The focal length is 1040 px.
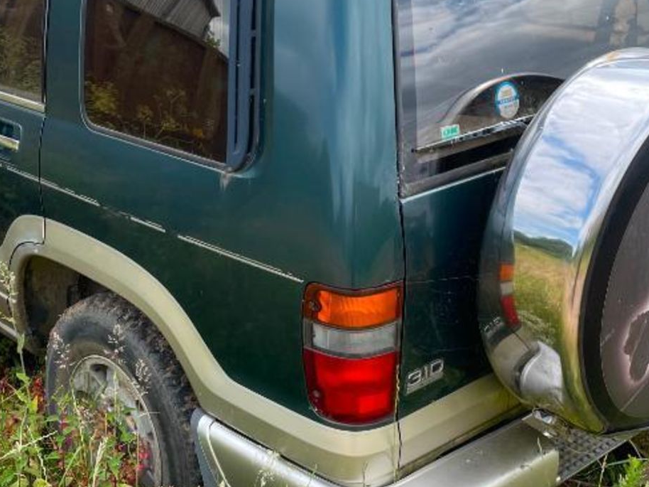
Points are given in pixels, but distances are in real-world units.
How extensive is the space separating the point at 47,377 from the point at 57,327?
0.21 m

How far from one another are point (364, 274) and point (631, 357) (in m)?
0.65

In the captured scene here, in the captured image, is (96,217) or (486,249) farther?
(96,217)

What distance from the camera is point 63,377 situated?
10.4 ft

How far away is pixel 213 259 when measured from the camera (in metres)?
2.53

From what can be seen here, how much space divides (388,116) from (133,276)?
905 millimetres

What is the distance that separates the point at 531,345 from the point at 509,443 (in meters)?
0.38

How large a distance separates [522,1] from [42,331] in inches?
73.6

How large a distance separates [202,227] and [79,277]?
2.74 ft

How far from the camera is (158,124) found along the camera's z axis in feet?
8.74

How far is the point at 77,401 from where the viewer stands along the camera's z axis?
3070 mm

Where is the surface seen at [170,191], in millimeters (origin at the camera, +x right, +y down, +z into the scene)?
(-394, -132, 2619)

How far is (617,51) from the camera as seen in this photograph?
8.50 ft

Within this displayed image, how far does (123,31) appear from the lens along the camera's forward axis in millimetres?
2763

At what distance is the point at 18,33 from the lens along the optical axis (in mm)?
3108

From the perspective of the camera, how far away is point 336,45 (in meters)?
2.25

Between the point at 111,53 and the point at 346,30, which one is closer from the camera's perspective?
the point at 346,30

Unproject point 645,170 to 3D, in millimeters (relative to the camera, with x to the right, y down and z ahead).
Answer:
(670, -153, 2254)

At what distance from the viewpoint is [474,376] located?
102 inches

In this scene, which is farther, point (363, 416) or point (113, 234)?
point (113, 234)

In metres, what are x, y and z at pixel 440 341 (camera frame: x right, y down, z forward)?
(0.27, 0.23, 2.46)
